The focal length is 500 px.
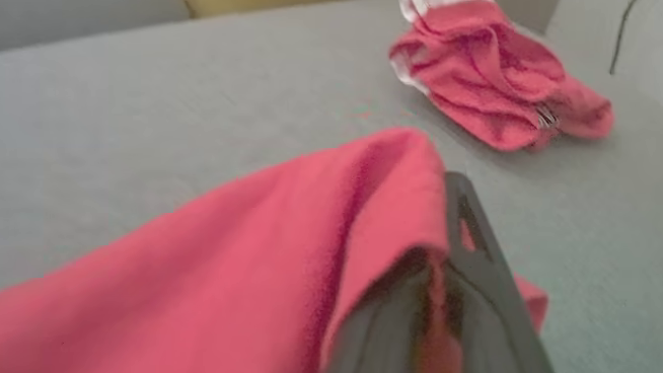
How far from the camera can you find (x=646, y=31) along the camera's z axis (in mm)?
751

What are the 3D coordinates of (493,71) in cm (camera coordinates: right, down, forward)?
(10.8, -7.7, 31.6)

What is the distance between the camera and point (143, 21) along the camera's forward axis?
0.597 metres

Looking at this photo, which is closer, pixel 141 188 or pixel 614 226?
pixel 141 188

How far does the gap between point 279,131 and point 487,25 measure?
15.7cm

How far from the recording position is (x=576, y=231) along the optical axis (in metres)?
0.301

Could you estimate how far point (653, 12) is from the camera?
731mm

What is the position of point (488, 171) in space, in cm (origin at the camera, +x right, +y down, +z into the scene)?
(10.6, -0.9, 32.5)

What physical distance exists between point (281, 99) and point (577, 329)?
9.21 inches

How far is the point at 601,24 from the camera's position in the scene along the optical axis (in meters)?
0.806

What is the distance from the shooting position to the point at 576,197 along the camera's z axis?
32.6 centimetres

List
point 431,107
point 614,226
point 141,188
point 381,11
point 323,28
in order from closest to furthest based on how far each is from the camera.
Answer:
point 141,188
point 614,226
point 431,107
point 323,28
point 381,11

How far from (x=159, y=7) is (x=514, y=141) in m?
0.475

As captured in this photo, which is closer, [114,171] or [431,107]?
[114,171]

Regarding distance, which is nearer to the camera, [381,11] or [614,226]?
[614,226]

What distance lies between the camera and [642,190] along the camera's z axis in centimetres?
35.3

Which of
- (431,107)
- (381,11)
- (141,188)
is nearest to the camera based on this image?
(141,188)

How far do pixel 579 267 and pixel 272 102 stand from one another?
223 millimetres

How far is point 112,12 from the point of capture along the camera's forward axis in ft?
1.860

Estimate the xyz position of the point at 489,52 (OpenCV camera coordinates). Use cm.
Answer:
(10.6, -9.1, 31.9)

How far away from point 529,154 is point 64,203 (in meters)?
0.287

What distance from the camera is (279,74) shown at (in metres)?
0.374

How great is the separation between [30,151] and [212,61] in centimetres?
13.8
